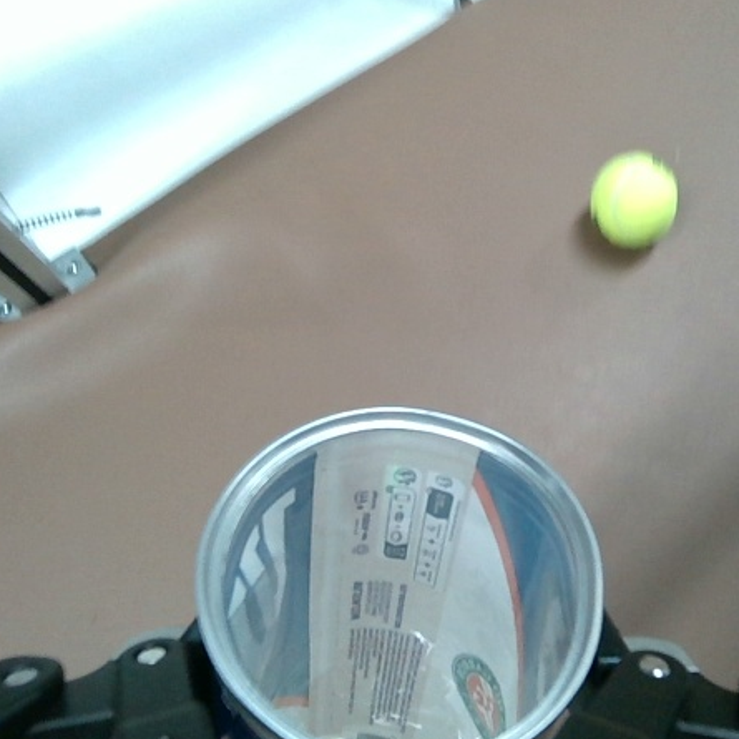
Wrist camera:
the tennis ball at (x=633, y=195) side relative to gripper (left/right)	right
Vertical direction from the gripper axis to the tennis ball at (x=633, y=195) in wrist view	up
the can at (x=401, y=565) lateral offset from jaws	left: 0.3 cm
end effector to the tennis ball at (x=633, y=195) axial	34.6 cm
end effector to the can at (x=401, y=565) axial	0.7 cm
